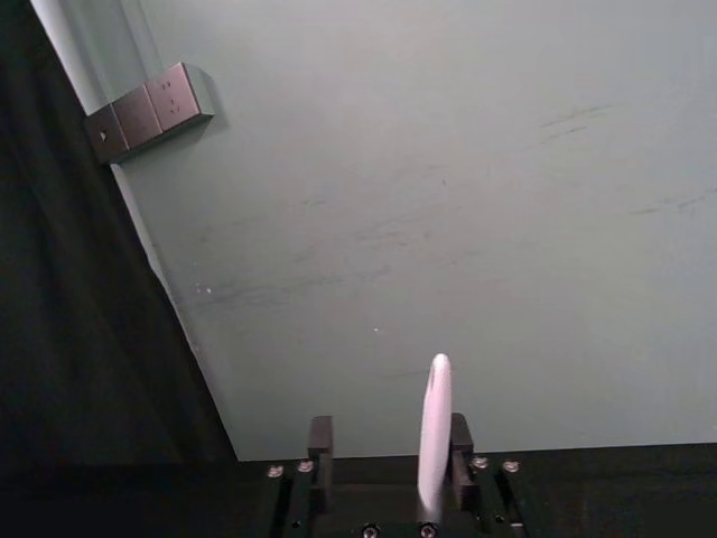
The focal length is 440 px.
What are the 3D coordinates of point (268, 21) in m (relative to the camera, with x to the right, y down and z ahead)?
(-0.141, -0.393, 0.693)

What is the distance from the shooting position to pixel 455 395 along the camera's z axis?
2.478ft

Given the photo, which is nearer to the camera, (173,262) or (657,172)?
(657,172)

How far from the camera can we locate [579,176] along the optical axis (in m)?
0.603

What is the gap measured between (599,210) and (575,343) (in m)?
0.203

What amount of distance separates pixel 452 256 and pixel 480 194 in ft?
0.342

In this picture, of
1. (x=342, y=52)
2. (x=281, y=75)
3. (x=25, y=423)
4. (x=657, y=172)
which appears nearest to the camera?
(x=657, y=172)

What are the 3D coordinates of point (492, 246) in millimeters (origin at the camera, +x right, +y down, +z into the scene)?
(204, -36, 669)

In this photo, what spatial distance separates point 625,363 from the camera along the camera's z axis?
64.8cm

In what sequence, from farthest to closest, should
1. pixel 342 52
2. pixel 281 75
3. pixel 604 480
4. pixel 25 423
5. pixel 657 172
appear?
1. pixel 25 423
2. pixel 281 75
3. pixel 342 52
4. pixel 657 172
5. pixel 604 480

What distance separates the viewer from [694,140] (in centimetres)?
54.8

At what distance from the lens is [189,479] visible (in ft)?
1.766

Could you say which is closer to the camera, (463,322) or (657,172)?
(657,172)

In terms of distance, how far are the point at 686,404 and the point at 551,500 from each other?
1.427ft

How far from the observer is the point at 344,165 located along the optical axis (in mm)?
716

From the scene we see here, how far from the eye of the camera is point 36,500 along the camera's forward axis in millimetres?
619

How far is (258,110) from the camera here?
2.432 ft

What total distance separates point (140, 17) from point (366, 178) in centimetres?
49.8

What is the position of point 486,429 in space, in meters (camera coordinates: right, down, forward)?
(0.222, 0.275, 0.755)

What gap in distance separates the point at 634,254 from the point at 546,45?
30.8cm

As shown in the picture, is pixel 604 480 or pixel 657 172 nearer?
pixel 604 480

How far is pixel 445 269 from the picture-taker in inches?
27.69

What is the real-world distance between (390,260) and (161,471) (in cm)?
44.8
